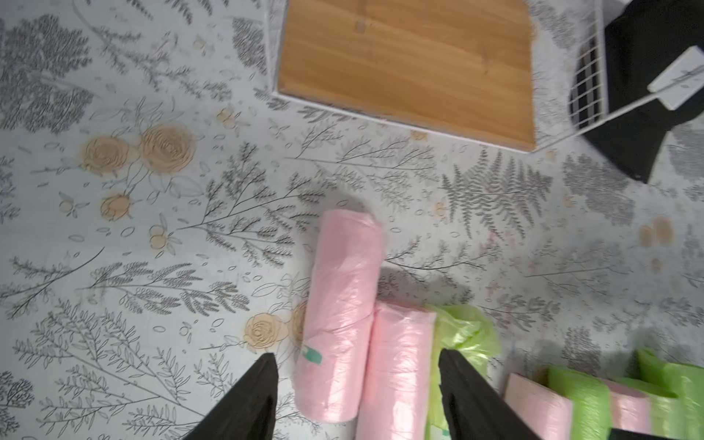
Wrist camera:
- If the image is turned a quarter turn counterclockwise, does the green roll at (580, 387) end up higher or lower than the teal sticker at (311, 353)? Answer in JSON.
- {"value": "higher"}
- Which way would a fan aimed from the green roll at (580, 387) at the teal sticker at (311, 353) push the air, right or left as seen by the camera? Answer in JSON.
- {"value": "left"}
